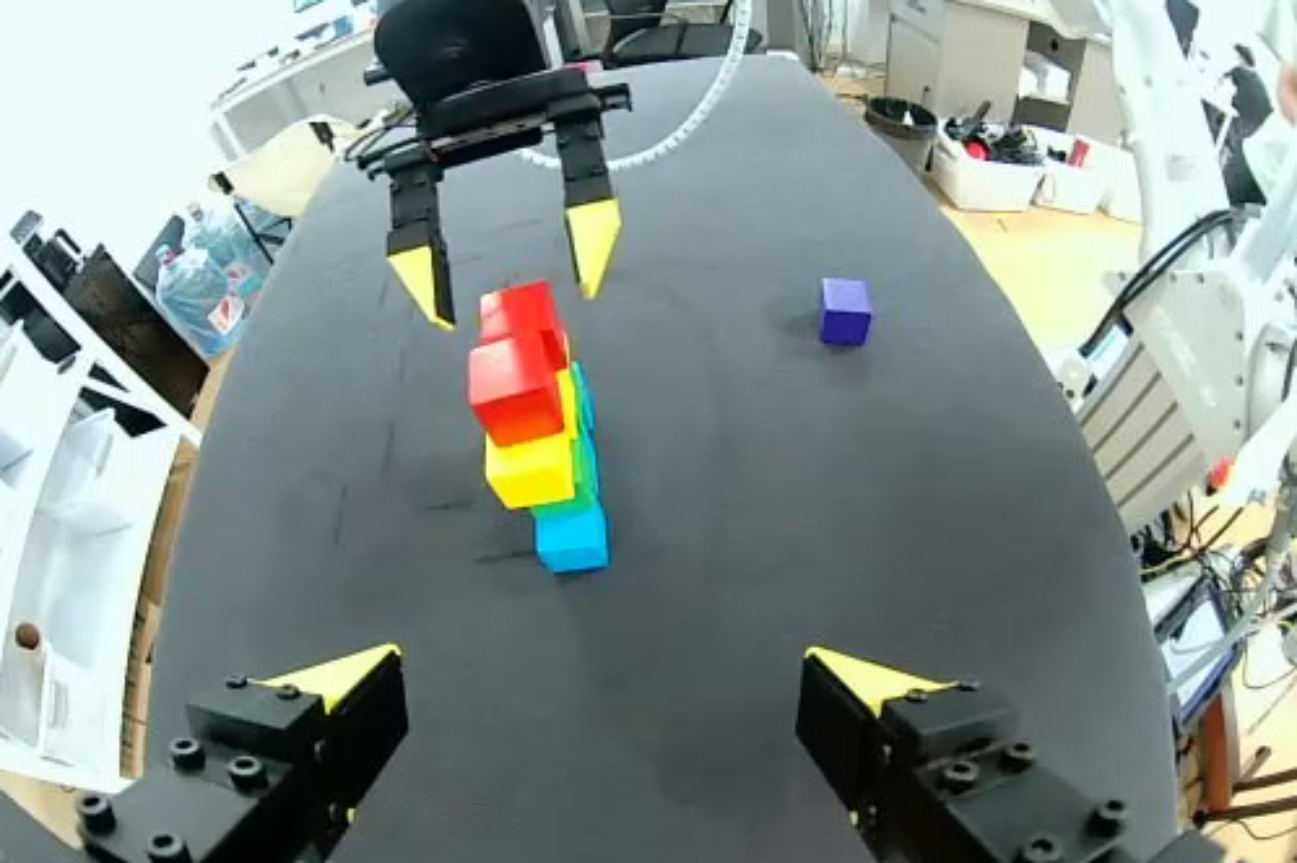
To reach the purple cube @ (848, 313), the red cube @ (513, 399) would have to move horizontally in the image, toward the right.
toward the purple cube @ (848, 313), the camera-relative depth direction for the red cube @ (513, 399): farther
